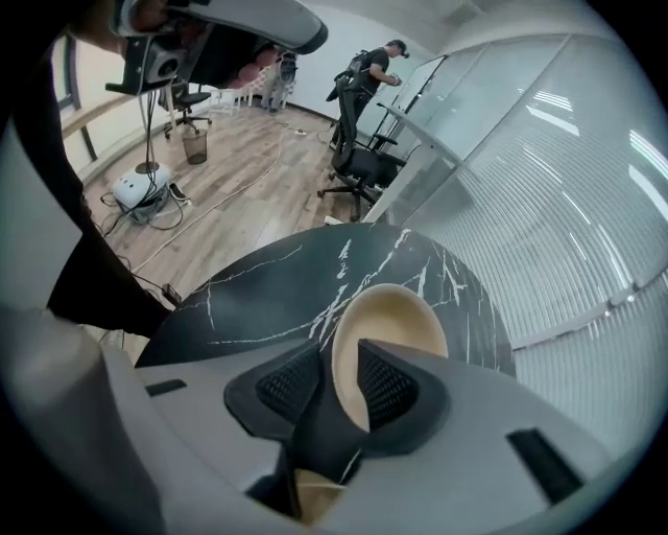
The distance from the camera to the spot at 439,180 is 101.2 centimeters.
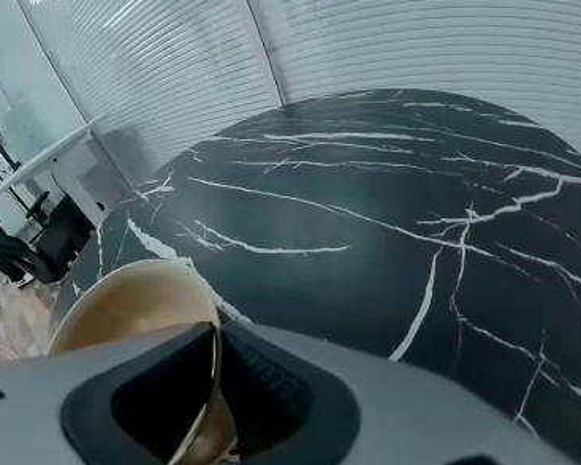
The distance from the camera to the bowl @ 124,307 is 12.3 centimeters.
